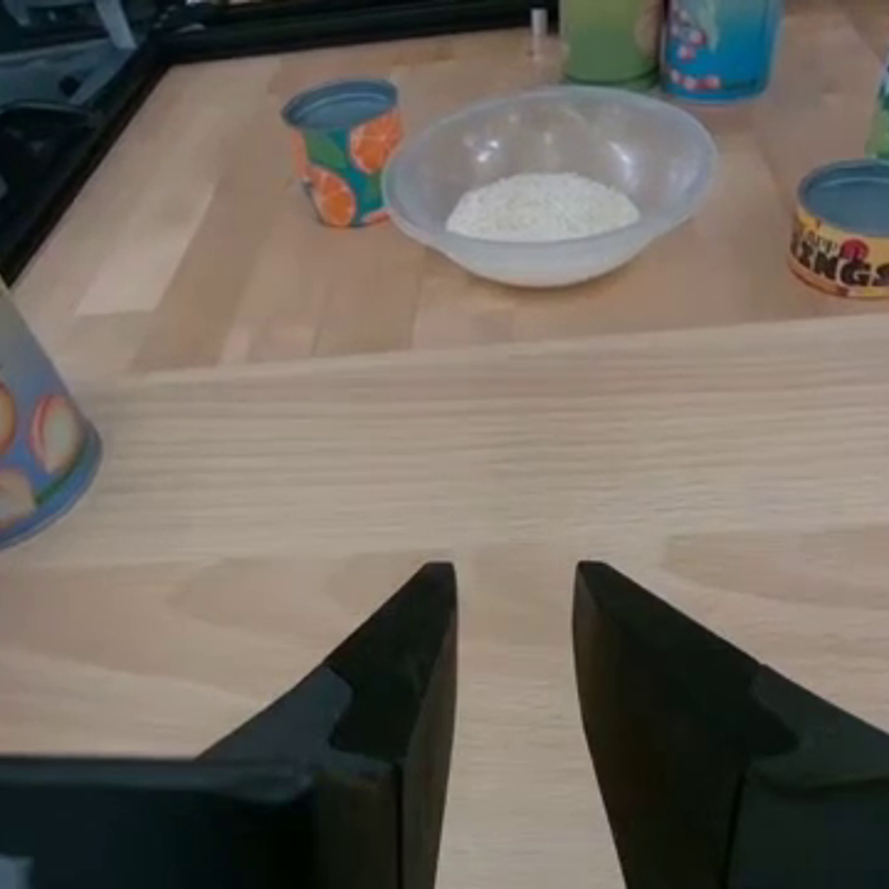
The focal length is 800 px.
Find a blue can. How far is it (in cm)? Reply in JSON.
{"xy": [729, 50], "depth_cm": 47.8}
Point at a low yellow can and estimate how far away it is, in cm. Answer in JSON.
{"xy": [877, 206], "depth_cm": 35.2}
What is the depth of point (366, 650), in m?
0.077
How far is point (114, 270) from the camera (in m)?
0.456
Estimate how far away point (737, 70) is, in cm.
48.5
